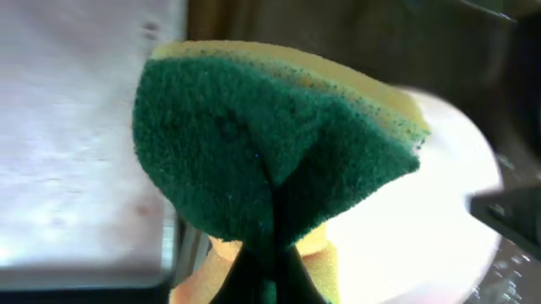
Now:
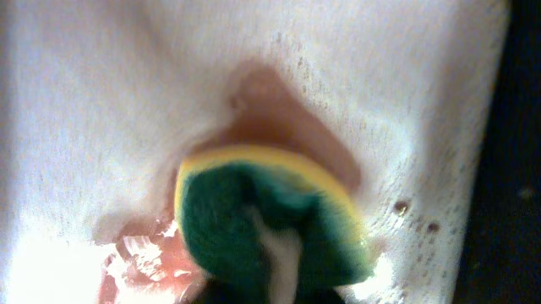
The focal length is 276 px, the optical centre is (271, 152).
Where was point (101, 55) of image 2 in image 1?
out of view
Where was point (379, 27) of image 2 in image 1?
out of view
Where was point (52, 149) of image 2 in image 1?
out of view
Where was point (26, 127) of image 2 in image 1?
out of view
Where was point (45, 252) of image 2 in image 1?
out of view
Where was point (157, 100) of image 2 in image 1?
out of view
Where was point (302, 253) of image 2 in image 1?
on the gripper
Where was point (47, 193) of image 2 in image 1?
out of view
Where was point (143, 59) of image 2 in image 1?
out of view
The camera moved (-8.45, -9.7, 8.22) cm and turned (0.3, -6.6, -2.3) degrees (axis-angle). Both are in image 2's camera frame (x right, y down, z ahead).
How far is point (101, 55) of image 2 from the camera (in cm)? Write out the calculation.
In image 1: out of view, so can't triangulate
Depth ≈ 9.0 cm
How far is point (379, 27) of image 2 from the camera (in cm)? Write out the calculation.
In image 1: out of view, so can't triangulate
Depth ≈ 9.0 cm
